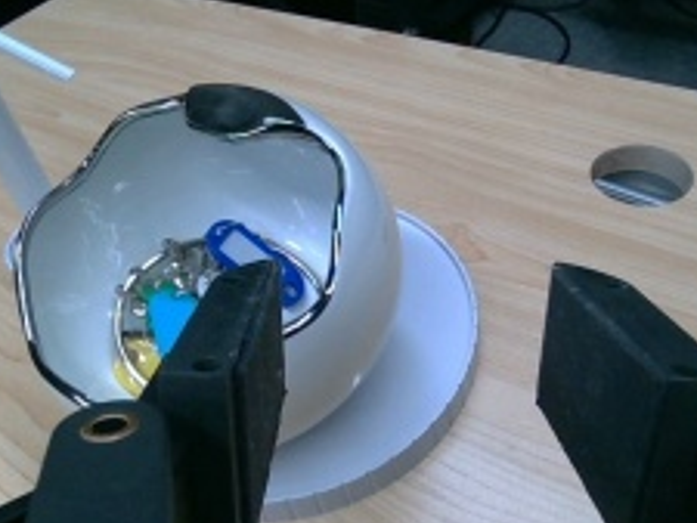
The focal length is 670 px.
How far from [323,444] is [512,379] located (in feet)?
0.268

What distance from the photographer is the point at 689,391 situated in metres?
0.072

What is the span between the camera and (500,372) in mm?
274

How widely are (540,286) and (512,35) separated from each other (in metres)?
1.591

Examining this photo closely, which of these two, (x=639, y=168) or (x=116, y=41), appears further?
(x=116, y=41)

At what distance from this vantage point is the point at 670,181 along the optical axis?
36.0 cm

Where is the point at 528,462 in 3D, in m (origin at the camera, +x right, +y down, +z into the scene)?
(0.067, 0.075, 0.245)

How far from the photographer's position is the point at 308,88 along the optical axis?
454 millimetres

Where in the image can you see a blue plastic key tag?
[249,246]

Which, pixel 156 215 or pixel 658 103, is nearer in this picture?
pixel 156 215

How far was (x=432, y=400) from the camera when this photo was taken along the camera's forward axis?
253 mm

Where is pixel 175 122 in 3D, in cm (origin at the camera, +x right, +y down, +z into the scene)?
(-6.6, -5.3, 26.1)

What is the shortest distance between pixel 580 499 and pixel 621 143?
0.210 meters

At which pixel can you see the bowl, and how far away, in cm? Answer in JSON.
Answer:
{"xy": [215, 215], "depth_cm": 29.3}

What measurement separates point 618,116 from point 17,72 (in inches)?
17.38

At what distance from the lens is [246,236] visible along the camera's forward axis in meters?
0.285

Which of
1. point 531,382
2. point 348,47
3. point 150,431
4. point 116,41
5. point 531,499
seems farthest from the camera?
point 116,41

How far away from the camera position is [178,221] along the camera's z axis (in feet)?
0.954

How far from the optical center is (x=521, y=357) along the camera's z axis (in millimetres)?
277
